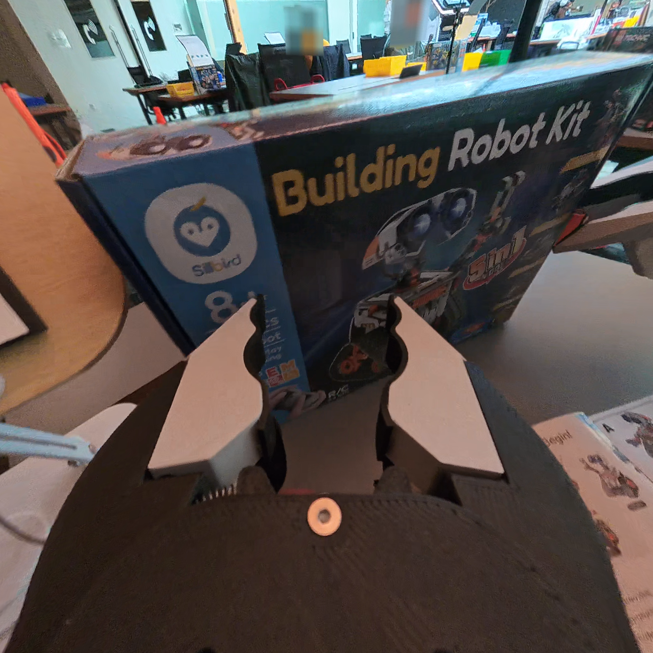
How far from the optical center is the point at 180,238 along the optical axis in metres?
0.115

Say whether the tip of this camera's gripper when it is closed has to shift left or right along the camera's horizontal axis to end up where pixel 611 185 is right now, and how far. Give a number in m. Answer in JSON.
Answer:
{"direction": "right", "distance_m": 0.239}

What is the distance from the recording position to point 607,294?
13.64 inches

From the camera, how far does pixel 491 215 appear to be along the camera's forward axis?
186 millimetres

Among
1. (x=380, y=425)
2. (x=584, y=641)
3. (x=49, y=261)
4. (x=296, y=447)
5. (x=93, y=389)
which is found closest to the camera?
(x=584, y=641)

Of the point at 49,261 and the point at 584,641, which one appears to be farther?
the point at 49,261

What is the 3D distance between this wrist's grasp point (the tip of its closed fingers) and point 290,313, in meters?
0.028

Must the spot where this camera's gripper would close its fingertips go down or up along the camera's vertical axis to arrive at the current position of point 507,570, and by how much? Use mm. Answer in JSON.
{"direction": "down", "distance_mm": 54}

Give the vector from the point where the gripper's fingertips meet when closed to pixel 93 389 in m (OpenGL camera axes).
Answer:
(-0.258, -0.085, -0.152)

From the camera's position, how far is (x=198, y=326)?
0.151 meters

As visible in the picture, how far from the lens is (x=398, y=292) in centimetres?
20.1

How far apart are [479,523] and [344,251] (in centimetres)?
13.3

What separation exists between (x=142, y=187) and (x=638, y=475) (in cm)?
32.6

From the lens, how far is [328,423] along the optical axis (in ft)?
0.842

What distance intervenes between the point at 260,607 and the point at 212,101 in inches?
177.24

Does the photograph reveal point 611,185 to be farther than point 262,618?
Yes

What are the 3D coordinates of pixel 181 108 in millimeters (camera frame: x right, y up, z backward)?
(-1739, 2605, -3277)

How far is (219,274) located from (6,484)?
292 mm

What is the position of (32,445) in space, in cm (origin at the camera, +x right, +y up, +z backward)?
(-18.1, -7.3, -16.8)

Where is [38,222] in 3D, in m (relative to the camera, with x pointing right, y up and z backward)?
(-0.129, 0.047, -0.122)

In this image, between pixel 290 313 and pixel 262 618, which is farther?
pixel 290 313

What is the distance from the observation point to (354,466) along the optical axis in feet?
0.750

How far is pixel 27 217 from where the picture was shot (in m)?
0.120

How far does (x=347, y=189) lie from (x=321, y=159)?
1.9cm

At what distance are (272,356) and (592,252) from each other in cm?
56.2

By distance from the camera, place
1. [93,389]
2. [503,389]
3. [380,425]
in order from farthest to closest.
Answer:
[93,389]
[503,389]
[380,425]

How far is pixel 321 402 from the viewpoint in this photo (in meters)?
0.262
